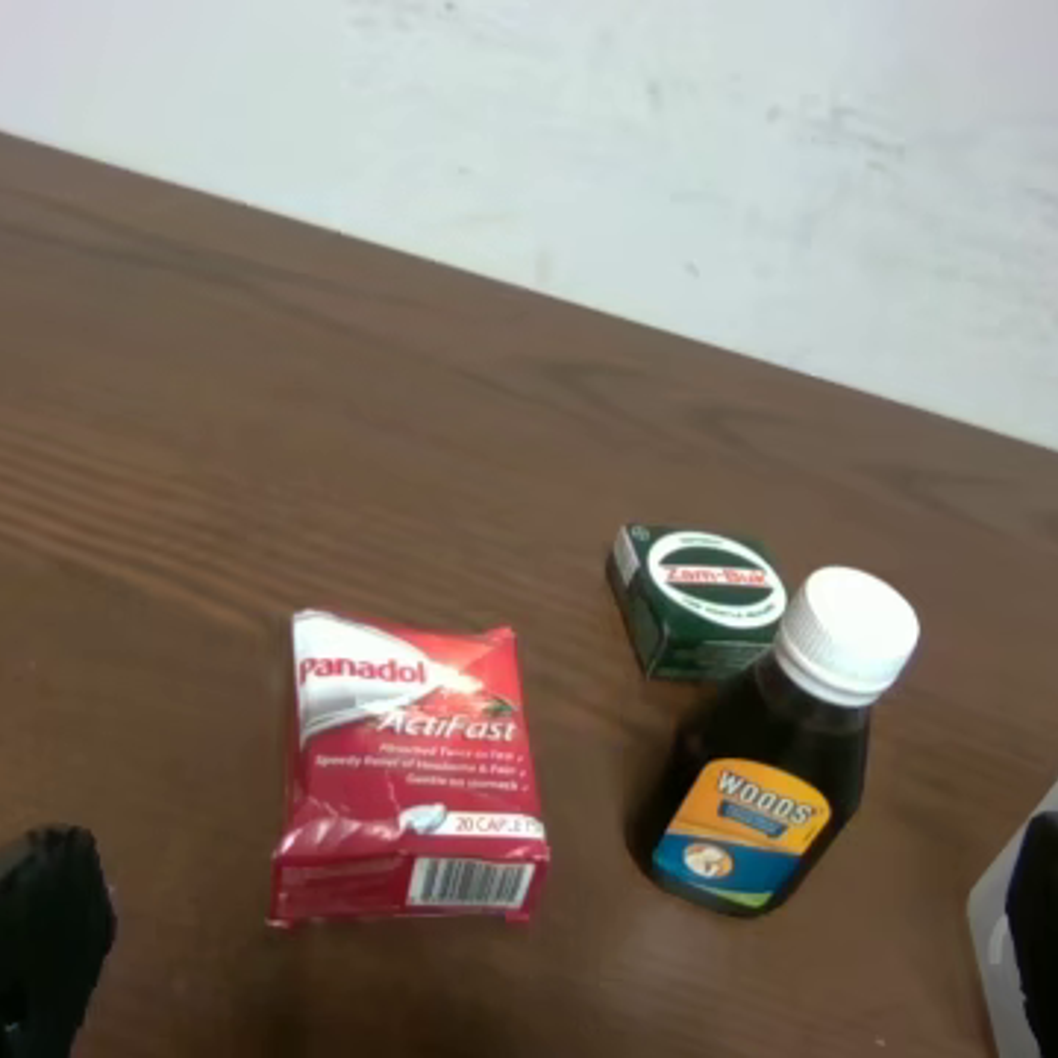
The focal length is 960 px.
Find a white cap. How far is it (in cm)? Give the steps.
Location: (853, 627)
Opposite edges: (788, 608), (904, 665)
Span in the image = sqrt((904 - 788)^2 + (665 - 608)^2) = 129 px
True span: about 3.0 cm
Depth = focal length * true span / span in the image = 960 * 3.0 / 129 = 22.3 cm
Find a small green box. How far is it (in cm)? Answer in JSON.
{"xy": [700, 598], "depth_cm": 35.6}
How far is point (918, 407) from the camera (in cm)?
62.3
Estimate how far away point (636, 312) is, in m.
0.62
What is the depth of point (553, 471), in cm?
45.5
